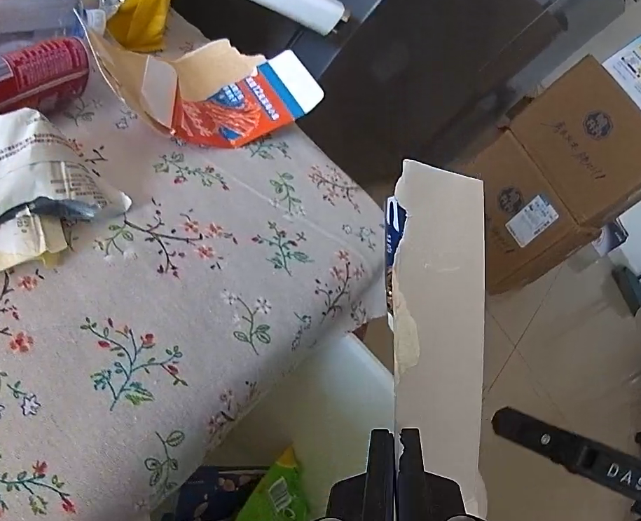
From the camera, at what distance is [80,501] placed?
0.458 feet

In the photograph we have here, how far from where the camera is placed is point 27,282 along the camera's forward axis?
18.5 cm

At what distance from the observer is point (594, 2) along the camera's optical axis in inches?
28.17

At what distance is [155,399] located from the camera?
0.614 ft

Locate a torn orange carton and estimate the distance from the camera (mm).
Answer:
(219, 98), 352 mm

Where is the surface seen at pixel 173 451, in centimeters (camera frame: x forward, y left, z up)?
(17.9, 7.2, -8.5)

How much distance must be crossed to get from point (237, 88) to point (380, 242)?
0.187 meters

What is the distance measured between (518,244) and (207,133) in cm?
93.5

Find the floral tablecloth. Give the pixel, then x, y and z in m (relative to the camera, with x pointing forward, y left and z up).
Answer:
(58, 351), at (0.175, 0.127, -0.036)

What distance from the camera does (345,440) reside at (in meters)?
0.325

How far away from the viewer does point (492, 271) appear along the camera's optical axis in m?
1.106

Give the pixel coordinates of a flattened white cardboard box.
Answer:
(445, 307)

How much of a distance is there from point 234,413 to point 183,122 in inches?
7.89

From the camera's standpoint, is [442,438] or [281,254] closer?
[442,438]

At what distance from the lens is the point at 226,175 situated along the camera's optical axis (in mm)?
310

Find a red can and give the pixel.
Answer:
[31,78]

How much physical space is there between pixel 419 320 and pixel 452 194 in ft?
0.153

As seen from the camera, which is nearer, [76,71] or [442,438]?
[442,438]

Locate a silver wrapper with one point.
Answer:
[38, 169]

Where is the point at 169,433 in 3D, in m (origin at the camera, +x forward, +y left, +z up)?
(0.181, 0.074, -0.077)

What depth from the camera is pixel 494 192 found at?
3.503ft
